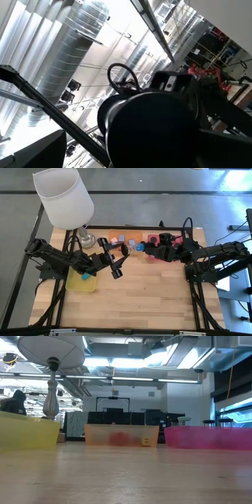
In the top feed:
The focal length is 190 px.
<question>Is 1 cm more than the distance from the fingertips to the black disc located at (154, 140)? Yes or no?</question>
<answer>No.</answer>
